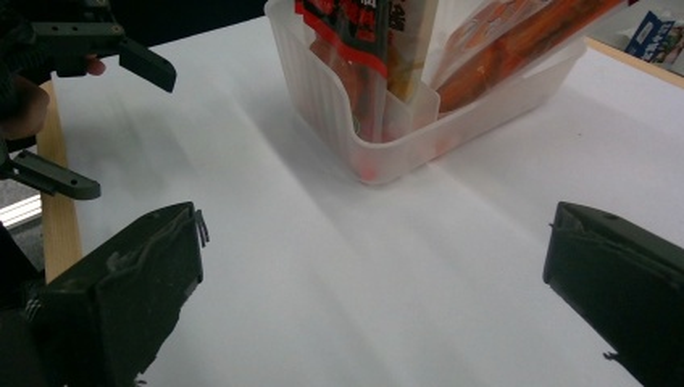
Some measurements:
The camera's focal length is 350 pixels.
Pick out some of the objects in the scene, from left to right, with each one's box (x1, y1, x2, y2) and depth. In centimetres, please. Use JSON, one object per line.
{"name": "translucent plastic bin", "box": [265, 0, 586, 184], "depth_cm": 23.6}
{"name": "orange sausage package", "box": [302, 0, 389, 142], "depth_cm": 20.3}
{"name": "orange sausage package", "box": [429, 0, 634, 114], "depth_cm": 23.1}

